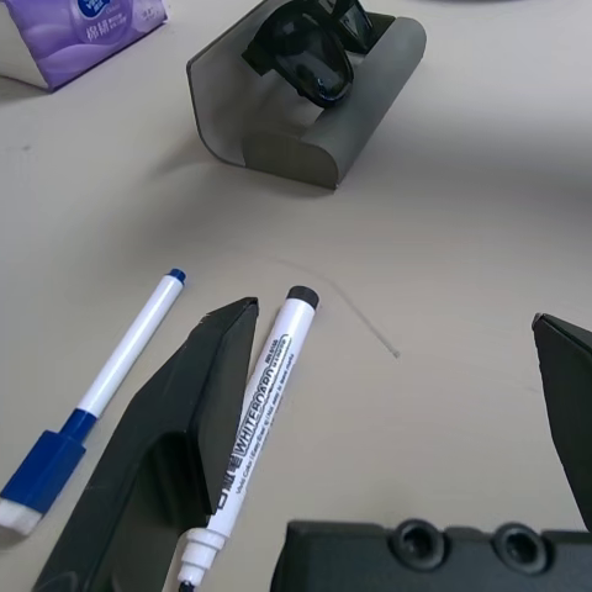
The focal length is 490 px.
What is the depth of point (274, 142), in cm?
26.2
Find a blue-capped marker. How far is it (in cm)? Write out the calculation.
Position in the image: (107, 376)
Opposite edges: (6, 526), (185, 275)
Apparent size = √((185 − 6)² + (526 − 275)²) = 308 px
True size ≈ 12.0 cm
Distance = focal length × true size / apparent size = 490 × 12.0 / 308 = 19.1 cm
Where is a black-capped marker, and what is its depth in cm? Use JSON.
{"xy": [255, 432], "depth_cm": 18.5}
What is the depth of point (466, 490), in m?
0.179
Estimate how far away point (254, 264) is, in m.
0.246
